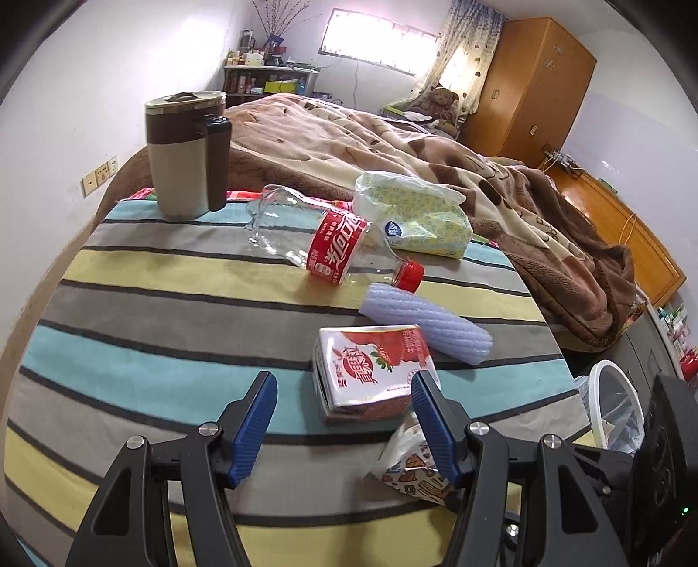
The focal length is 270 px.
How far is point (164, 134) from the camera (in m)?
0.16
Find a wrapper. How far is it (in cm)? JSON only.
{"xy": [410, 471], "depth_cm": 11.7}
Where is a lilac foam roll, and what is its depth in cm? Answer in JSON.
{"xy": [428, 323], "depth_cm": 19.5}
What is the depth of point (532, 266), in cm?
46.2
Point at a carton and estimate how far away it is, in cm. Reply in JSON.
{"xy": [371, 370], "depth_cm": 14.8}
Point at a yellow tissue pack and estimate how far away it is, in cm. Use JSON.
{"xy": [419, 218], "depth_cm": 27.9}
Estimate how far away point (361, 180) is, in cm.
28.4
